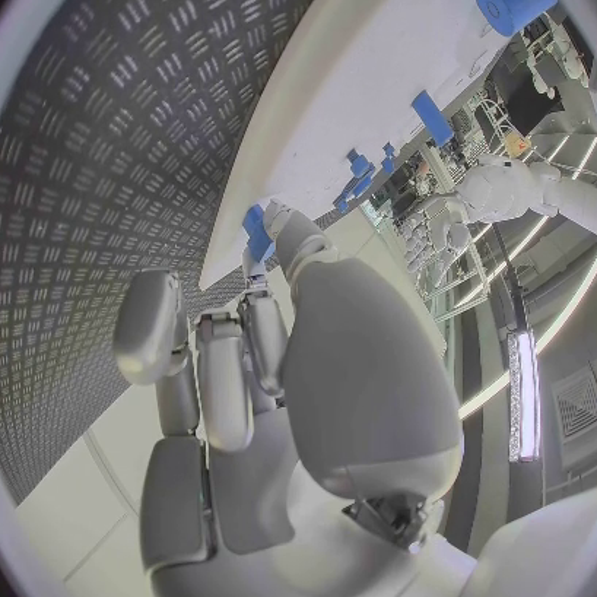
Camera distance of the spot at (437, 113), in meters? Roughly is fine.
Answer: About 0.09 m.
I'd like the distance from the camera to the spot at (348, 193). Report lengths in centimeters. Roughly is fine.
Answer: The spot at (348, 193) sits about 25 cm away.
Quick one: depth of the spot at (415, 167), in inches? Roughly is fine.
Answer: That's 64 in.
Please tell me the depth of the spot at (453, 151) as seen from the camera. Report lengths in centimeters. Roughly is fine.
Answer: 57 cm.
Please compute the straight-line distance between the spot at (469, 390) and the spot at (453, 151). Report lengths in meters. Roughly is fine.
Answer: I get 2.59 m.
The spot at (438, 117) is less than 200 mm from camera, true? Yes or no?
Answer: yes
